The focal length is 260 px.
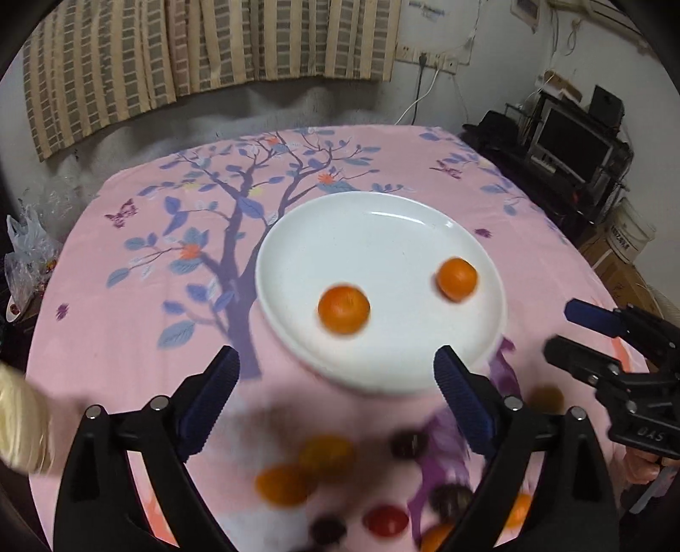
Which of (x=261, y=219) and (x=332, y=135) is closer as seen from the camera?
(x=261, y=219)

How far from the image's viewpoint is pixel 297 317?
0.225 metres

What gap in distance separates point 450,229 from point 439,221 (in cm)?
1.8

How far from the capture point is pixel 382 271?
0.279 metres

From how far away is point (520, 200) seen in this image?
412 millimetres

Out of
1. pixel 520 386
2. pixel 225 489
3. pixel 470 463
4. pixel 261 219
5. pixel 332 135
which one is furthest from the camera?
pixel 332 135

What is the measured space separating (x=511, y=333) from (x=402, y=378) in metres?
0.146

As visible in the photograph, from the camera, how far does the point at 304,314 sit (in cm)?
23.2

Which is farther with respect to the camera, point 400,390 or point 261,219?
point 261,219

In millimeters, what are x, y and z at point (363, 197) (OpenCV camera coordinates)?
(30, -101, 327)

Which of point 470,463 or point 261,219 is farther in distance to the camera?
point 261,219

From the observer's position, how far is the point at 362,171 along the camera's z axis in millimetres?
421

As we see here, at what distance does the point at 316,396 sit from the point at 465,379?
141 mm

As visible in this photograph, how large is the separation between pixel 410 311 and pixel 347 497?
17.8cm

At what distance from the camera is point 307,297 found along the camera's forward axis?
0.808 ft

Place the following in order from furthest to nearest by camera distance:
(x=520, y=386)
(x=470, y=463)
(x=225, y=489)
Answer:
(x=520, y=386), (x=470, y=463), (x=225, y=489)

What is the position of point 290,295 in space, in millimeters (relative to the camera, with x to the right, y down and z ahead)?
(-46, 18, 240)

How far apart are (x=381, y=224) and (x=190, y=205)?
0.272 meters

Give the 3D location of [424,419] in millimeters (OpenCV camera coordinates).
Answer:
(69, 117, 184)

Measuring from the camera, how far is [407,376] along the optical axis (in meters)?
0.201

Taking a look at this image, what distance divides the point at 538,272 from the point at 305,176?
0.382 metres

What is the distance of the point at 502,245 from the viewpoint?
32.8 centimetres

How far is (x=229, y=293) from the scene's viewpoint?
0.802ft
